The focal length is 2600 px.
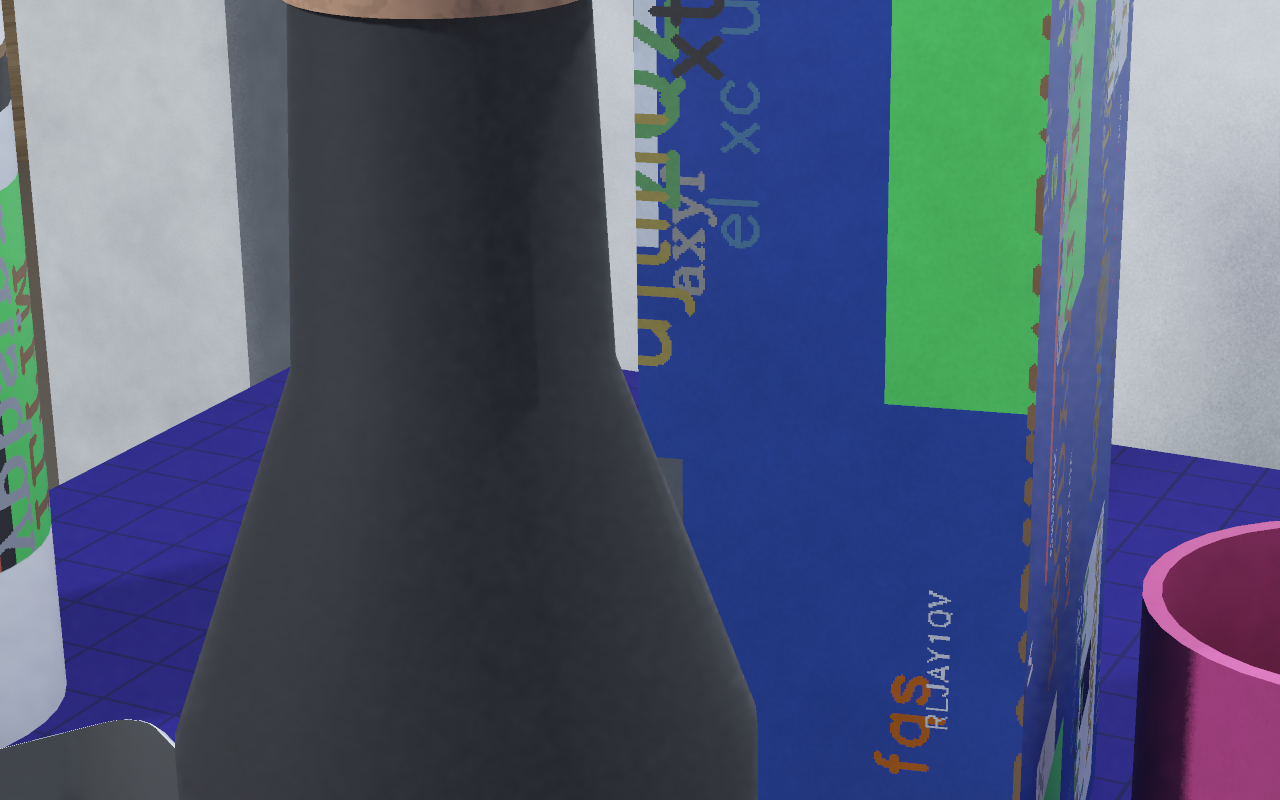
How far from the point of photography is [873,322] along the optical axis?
1.194 ft

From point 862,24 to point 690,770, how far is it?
0.134 m

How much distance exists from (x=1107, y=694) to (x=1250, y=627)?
0.153 metres

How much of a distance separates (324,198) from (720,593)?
0.158 metres

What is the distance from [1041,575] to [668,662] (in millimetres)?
151

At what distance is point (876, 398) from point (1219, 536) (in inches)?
3.47

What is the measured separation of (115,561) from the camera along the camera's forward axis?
0.664 meters

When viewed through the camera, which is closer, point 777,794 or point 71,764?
point 777,794

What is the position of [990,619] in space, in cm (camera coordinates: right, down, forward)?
(5.0, 3.2, 37.4)

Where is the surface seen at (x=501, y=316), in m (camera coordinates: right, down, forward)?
(-0.013, -0.008, 0.239)

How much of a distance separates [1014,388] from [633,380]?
43.5 centimetres

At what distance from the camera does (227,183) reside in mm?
1481

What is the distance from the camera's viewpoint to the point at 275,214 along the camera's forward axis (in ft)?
4.978

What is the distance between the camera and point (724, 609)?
1.261ft

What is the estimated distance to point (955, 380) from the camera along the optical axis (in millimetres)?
364

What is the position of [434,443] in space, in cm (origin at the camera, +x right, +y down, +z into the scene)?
(-1.9, 0.4, 24.1)

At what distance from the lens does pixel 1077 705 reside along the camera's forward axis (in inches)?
19.03

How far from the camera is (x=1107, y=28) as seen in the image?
43.7 centimetres

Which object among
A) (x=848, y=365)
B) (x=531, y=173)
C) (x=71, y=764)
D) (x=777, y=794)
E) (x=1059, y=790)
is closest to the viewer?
(x=531, y=173)

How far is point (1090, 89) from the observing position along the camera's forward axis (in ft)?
1.353

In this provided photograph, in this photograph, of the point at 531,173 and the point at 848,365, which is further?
the point at 848,365

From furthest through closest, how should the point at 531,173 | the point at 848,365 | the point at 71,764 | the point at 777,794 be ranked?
1. the point at 71,764
2. the point at 777,794
3. the point at 848,365
4. the point at 531,173
